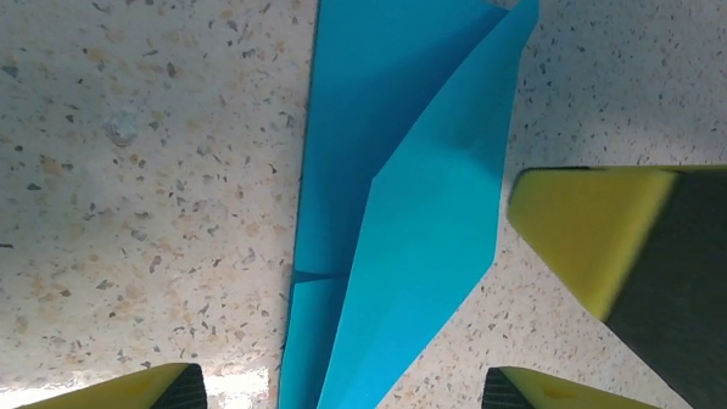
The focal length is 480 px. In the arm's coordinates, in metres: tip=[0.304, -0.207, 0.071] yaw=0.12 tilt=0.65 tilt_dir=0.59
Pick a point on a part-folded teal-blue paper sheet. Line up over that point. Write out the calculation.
Part-folded teal-blue paper sheet: at (414, 77)
Where the gripper would land: (232, 294)
Gap right in the image ≈ 0.067 m
Gap up in the image ≈ 0.066 m
Image right, in the arm's axes = (cos(yaw), sin(yaw)) = (cos(0.12), sin(0.12)) = (0.993, 0.120)
Image up, in the arm's axes = (-sin(yaw), cos(yaw)) = (-0.120, 0.993)
Move = gap right * image right + gap up * image up = 0.067 * (0.993, 0.120) + 0.066 * (-0.120, 0.993) = (0.059, 0.074) m
Goal = tip + move = (0.304, -0.207) + (0.059, 0.074) = (0.363, -0.133) m
Distance to move = sqrt(0.059^2 + 0.074^2) = 0.095 m
Lined up before the move (within 0.02 m)? 0.095 >= 0.02, so no
